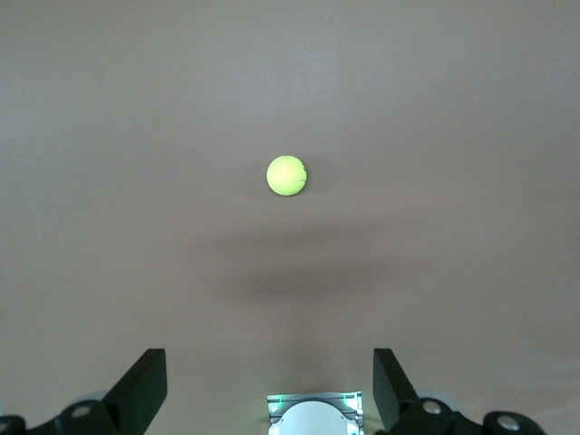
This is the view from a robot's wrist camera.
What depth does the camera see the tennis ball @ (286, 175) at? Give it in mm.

574 millimetres

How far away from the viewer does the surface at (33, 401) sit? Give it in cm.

74.1 centimetres

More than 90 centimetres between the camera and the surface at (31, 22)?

no

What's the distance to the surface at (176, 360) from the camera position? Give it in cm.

70.5 centimetres

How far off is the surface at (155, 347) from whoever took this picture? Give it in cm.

70.0 centimetres

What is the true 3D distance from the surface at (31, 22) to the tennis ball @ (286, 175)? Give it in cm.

48.5 centimetres

